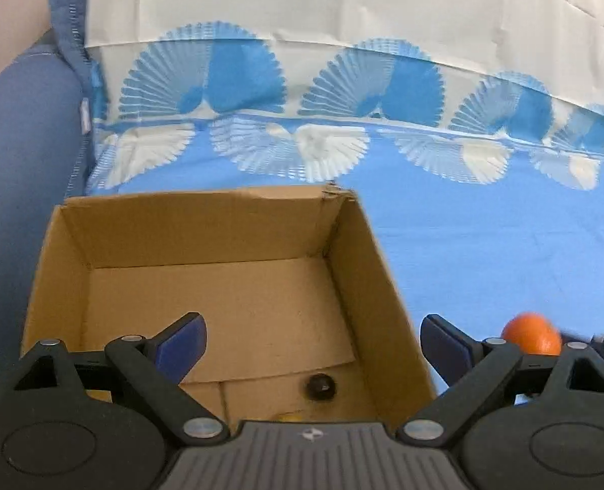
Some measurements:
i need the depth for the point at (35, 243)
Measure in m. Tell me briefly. Depth: 0.336m.
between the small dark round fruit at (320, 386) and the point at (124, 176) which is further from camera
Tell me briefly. That's the point at (124, 176).
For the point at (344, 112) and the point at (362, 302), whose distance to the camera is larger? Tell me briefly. The point at (344, 112) sits farther back.
